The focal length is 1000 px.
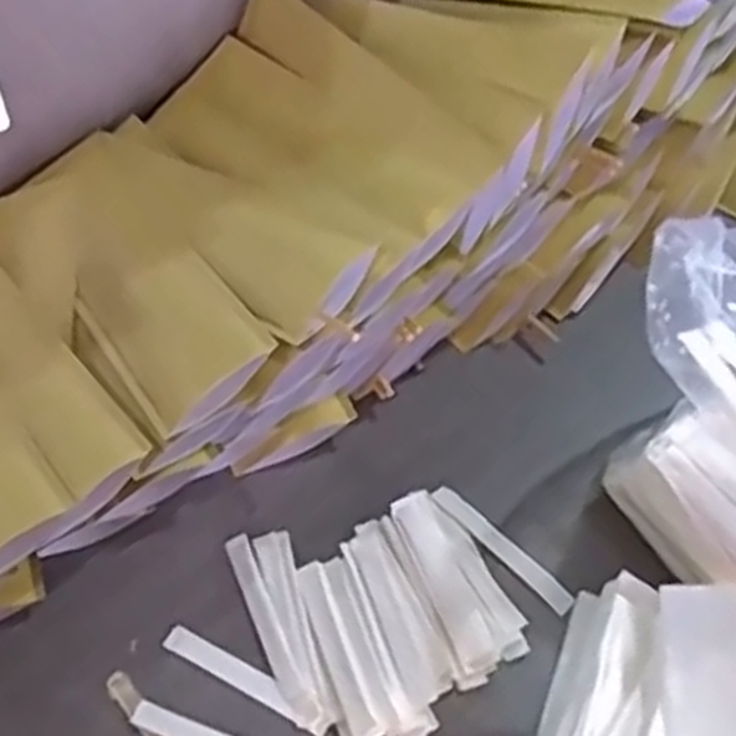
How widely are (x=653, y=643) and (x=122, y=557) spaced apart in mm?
270

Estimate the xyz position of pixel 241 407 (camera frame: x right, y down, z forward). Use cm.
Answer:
(-6.8, 2.1, 52.7)

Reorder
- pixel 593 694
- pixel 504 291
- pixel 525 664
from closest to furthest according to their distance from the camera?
pixel 593 694
pixel 525 664
pixel 504 291

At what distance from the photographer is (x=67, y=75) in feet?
2.108

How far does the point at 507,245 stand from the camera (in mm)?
594

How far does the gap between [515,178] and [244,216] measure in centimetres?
16.0

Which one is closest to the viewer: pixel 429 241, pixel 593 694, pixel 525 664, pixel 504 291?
pixel 593 694

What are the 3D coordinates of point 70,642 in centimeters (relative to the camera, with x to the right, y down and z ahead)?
(-15.2, 14.0, 50.2)

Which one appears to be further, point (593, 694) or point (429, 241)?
point (429, 241)

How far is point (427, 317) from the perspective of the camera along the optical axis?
576 millimetres

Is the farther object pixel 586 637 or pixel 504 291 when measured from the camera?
pixel 504 291

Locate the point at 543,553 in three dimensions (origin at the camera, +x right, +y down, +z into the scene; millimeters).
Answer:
(91, 98, 537)

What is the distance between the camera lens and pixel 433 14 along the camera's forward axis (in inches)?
25.81

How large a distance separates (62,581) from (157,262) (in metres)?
0.194

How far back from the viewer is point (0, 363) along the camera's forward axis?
1.900 ft

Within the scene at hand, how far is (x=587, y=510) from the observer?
1.819 feet

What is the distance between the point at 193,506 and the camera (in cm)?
55.2

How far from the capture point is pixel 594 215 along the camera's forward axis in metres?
0.616

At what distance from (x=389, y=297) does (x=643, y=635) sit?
213mm

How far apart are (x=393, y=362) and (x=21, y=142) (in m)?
0.304

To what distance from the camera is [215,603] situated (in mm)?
516

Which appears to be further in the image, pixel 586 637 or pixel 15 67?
pixel 15 67

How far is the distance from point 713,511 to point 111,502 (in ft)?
0.958
